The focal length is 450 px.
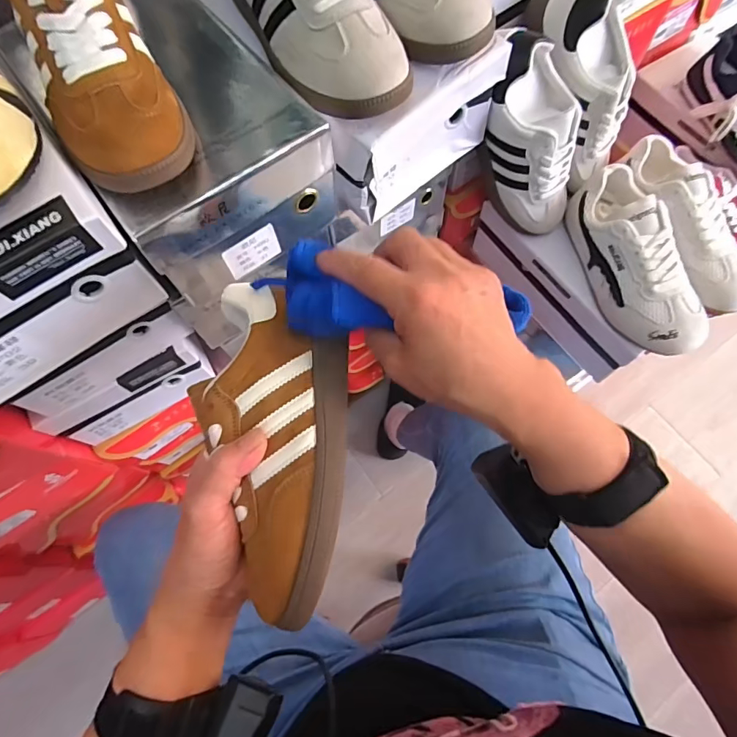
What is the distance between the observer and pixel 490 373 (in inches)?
9.57

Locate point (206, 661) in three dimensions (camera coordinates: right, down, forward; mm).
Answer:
(-100, 181, 281)

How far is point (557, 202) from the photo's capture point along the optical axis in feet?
1.799

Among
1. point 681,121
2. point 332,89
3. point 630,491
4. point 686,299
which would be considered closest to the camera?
point 630,491

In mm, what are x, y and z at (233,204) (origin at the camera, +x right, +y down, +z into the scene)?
(-101, -123, 339)

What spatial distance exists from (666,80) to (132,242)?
81.1 cm

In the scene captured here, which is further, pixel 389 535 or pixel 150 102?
pixel 389 535

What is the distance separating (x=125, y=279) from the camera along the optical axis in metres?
0.340

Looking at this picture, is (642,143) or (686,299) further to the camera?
(642,143)

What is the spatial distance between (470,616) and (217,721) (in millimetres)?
242

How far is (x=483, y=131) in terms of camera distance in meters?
0.478

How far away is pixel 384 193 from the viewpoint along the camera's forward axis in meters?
0.449

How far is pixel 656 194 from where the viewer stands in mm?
516

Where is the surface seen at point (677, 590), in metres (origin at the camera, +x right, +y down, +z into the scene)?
(0.181, 0.130, 0.266)

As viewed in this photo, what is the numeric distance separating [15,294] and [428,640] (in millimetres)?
415

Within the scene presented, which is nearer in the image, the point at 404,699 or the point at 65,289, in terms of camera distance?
the point at 65,289

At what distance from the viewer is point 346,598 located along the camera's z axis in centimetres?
88.8

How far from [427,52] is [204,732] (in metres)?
0.496

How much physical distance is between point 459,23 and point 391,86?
7.8 centimetres

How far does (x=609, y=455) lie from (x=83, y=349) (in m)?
0.400

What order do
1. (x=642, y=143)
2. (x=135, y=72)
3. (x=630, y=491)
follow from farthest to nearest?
1. (x=642, y=143)
2. (x=135, y=72)
3. (x=630, y=491)

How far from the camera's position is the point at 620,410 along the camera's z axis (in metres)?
1.056

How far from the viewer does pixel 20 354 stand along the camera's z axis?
33.3cm
